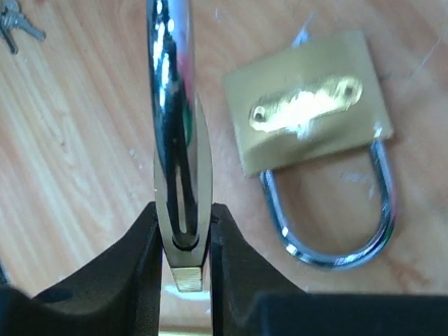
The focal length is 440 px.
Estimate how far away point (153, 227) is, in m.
0.116
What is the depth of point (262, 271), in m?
0.088
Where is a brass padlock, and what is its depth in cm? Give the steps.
Pixel: (309, 113)
Edge pixels: (288, 49), (353, 266)
Apparent size = √((353 − 288)² + (266 − 49)²) = 227 px
Physical size ≈ 10.0 cm
Depth = focal length × physical size ÷ apparent size = 440 × 10.0 ÷ 227 = 19.4 cm
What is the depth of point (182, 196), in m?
0.096
